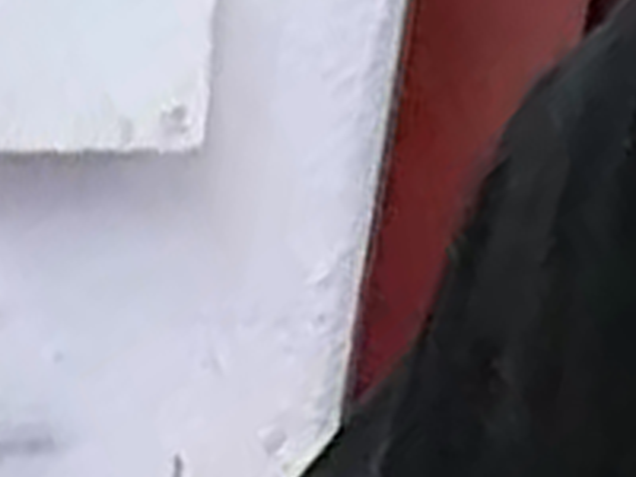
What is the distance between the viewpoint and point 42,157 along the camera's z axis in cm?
69.8

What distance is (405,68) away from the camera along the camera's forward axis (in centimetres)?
74.9

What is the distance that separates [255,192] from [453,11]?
93 millimetres

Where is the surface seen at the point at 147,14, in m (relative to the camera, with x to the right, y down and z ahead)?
(-0.056, -0.074, 0.702)

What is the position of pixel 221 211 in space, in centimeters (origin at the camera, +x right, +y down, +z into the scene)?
(-3.4, -1.0, 74.8)

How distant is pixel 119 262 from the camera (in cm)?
73.8

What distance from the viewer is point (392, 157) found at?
2.468 ft

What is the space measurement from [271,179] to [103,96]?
0.08 metres

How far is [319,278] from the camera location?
782mm

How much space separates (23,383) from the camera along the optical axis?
0.75 m

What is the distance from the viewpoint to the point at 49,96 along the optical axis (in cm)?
69.8

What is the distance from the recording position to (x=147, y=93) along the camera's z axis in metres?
0.71

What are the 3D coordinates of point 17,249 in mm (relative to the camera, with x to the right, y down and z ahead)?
(-103, 4, 718)

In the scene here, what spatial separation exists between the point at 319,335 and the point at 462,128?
3.83 inches

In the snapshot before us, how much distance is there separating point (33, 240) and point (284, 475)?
0.16 m

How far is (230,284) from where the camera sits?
2.515 ft

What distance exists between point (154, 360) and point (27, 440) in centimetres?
5.5

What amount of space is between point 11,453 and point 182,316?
0.08 meters

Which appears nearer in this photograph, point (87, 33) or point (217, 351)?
point (87, 33)
